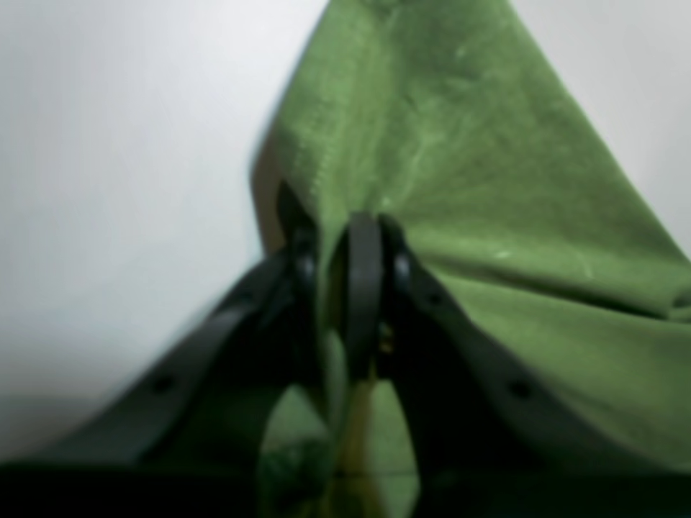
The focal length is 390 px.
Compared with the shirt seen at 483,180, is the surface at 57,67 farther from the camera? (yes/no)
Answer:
No
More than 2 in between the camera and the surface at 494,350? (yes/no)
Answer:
Yes
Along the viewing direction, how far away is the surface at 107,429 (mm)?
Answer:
56 mm
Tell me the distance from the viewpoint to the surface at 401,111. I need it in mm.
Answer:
118 mm
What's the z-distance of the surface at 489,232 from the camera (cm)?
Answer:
13.4 cm
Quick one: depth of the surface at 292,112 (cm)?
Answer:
10.7 cm
